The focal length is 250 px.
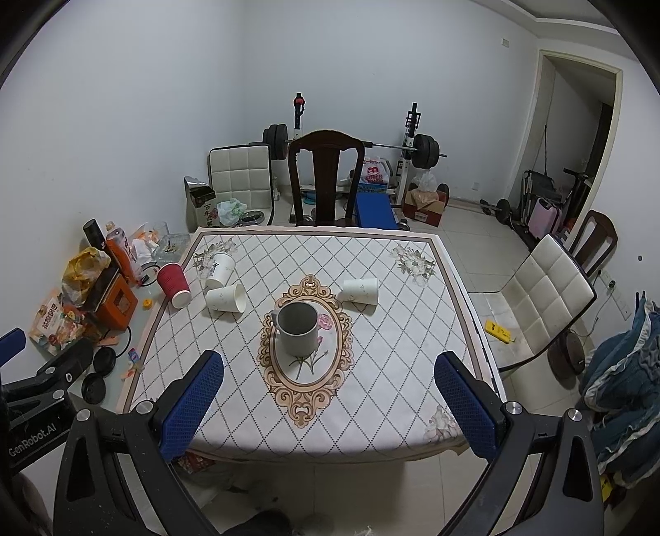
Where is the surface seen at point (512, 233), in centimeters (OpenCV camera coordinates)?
(227.1, -57.8, 247.1)

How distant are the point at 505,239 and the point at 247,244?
2.791 metres

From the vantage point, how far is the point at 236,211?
143.2 centimetres

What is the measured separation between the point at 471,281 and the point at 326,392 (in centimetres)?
178.3

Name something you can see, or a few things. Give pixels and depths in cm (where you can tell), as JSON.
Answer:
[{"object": "dark wooden chair", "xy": [325, 177], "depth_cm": 137.4}, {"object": "barbell rack", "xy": [412, 149], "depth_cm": 196.8}, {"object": "square table", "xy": [392, 371], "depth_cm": 53.6}, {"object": "red paper cup", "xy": [174, 284], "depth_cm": 60.3}, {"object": "white chair", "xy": [544, 297], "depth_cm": 83.8}, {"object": "grey mug", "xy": [297, 327]}]

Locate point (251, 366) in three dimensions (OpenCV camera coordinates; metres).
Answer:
(-0.170, 0.194, 0.532)

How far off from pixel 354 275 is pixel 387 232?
27.1 cm

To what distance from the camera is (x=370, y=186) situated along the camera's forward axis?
7.234ft

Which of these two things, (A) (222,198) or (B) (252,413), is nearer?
(B) (252,413)

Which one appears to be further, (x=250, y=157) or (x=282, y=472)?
(x=250, y=157)

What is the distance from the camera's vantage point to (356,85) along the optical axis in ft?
5.895

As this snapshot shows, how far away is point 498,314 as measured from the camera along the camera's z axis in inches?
40.59

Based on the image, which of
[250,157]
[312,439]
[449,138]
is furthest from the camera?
[449,138]

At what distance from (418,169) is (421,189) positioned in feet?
0.691

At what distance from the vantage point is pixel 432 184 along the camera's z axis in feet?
7.075

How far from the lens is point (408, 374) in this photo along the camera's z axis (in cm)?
53.1

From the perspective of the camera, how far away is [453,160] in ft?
7.712

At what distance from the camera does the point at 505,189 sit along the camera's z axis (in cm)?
255.6
